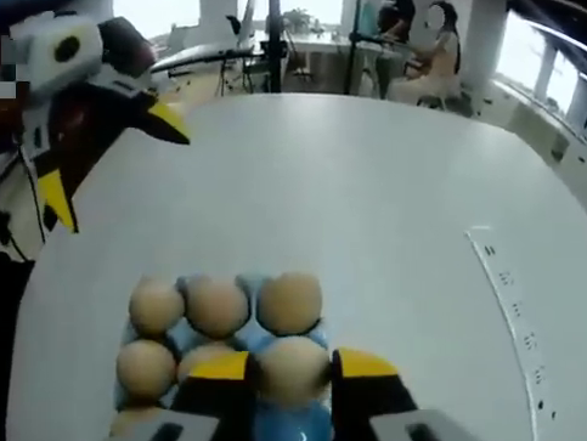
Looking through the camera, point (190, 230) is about 260 millimeters away.
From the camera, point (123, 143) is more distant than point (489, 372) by 269 millimeters.
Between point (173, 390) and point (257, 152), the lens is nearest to point (173, 390).
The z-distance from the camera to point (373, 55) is 1597 millimeters.
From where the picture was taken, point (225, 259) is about 235 millimeters away.
